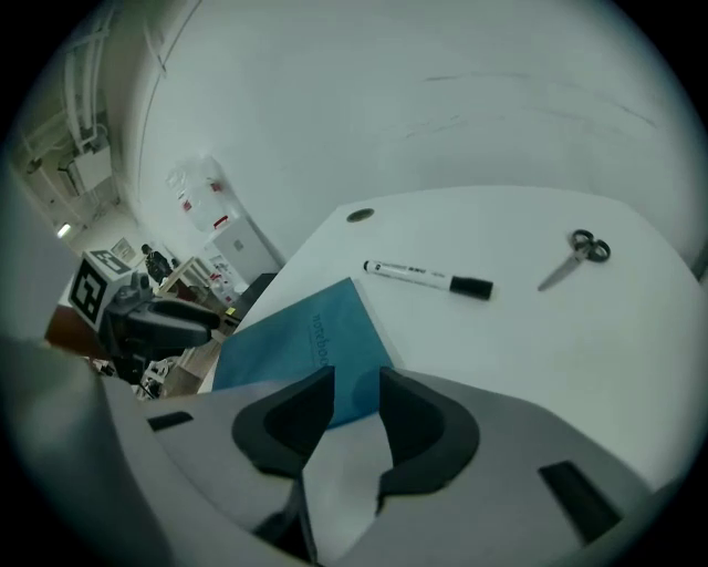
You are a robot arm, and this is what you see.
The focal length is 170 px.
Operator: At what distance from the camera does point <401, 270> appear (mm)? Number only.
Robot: 182
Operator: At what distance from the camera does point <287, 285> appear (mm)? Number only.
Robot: 268
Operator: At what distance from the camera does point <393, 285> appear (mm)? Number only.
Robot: 191
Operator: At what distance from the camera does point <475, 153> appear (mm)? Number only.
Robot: 384
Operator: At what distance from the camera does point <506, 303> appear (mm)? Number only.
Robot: 126
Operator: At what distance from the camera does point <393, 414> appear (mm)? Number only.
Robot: 78
